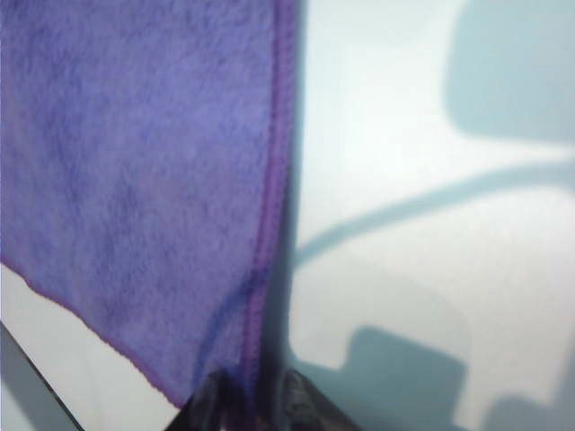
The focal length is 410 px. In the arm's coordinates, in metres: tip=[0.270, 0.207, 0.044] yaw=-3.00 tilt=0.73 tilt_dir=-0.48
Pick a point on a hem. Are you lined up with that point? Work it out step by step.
Hem: at (270, 180)
Going straight down, the gripper lands at: (289, 351)
Offset right in the picture ≈ -0.002 m
Offset up in the picture ≈ 0.046 m
Picture right, in the arm's axes = (cos(yaw), sin(yaw)) = (cos(-3.00), sin(-3.00)) = (-0.990, -0.141)
Picture up, in the arm's axes = (-sin(yaw), cos(yaw)) = (0.141, -0.990)
Move = offset right · picture right + offset up · picture up = -0.002 · (-0.990, -0.141) + 0.046 · (0.141, -0.990) = (0.008, -0.045) m
New position = tip + move = (0.270, 0.207) + (0.008, -0.045) = (0.278, 0.162) m
Length of the move = √(0.008² + (-0.045)²) = 0.046 m
Lined up (within 0.02 m)? 0.046 ≥ 0.02, so no
